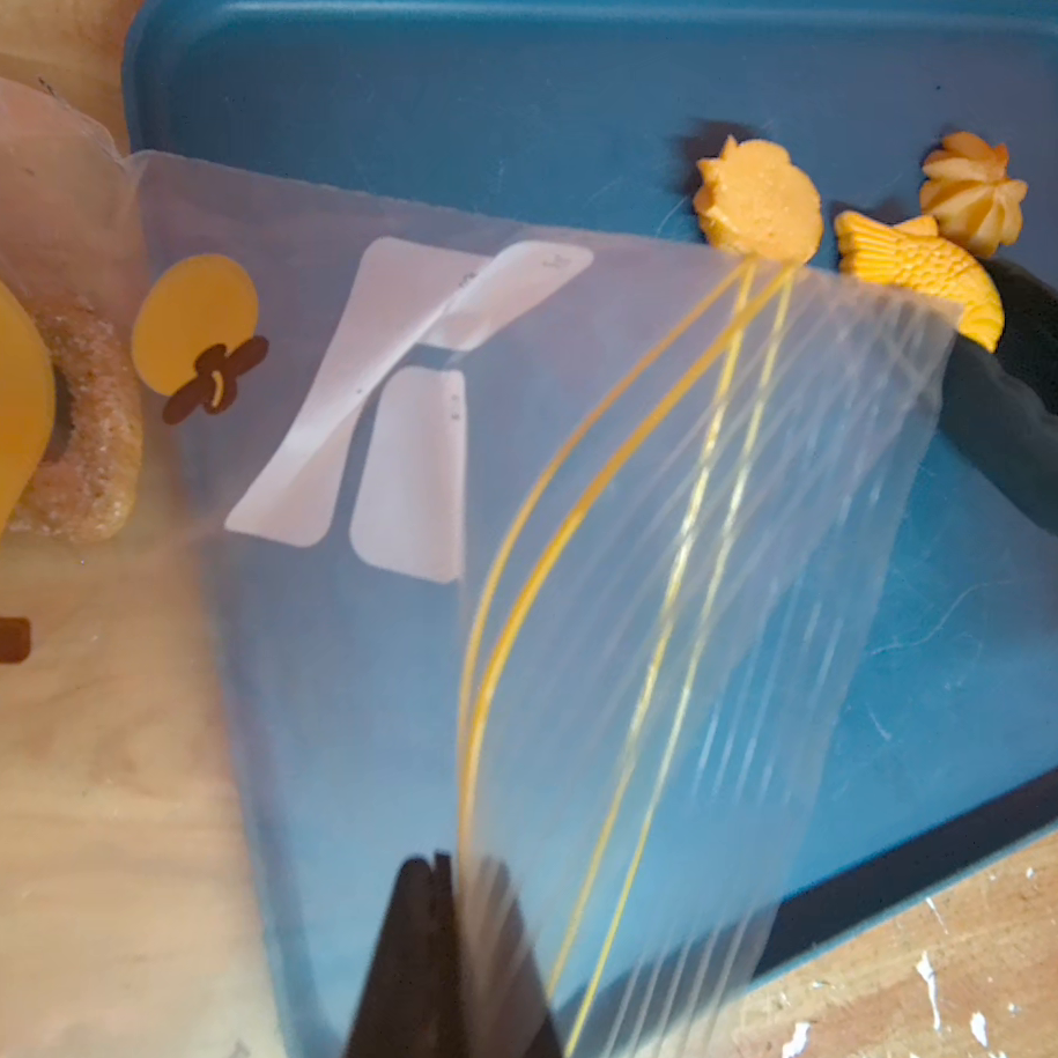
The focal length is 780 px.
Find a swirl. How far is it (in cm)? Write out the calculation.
Pixel: (974, 190)
Opposite edges: (956, 243), (992, 145)
Size in pixels = sqrt((992 - 956)^2 + (243 - 145)^2) = 104 px
Physical size ≈ 3.7 cm
Depth = focal length * physical size / size in pixels = 780 * 3.7 / 104 = 27.8 cm
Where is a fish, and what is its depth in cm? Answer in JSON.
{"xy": [919, 274], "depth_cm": 25.3}
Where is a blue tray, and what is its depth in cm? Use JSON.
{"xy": [540, 51], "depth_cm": 23.0}
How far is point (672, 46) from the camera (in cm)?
24.7
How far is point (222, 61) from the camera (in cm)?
19.8
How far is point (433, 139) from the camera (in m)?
0.215
